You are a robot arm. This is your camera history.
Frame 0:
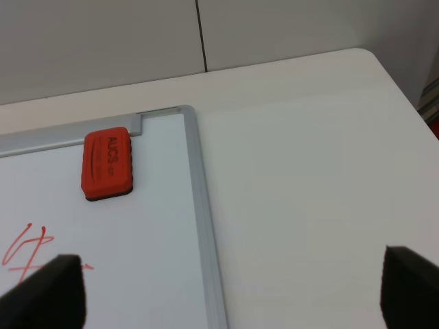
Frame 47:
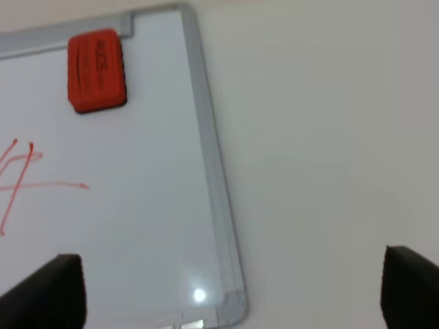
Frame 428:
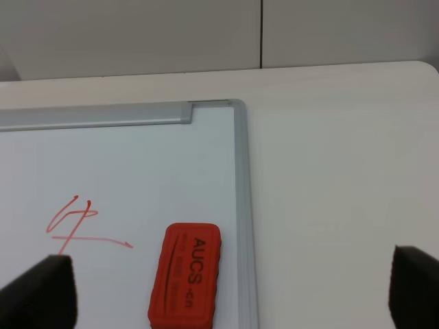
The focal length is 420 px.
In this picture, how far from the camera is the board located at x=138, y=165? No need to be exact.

around 20 inches

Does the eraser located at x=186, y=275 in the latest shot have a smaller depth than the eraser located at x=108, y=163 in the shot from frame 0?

yep

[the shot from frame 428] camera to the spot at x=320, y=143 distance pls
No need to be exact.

around 21 inches

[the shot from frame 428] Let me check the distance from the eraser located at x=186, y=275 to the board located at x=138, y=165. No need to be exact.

around 7 inches

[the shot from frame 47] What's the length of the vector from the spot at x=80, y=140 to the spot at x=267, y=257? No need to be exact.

around 9 inches

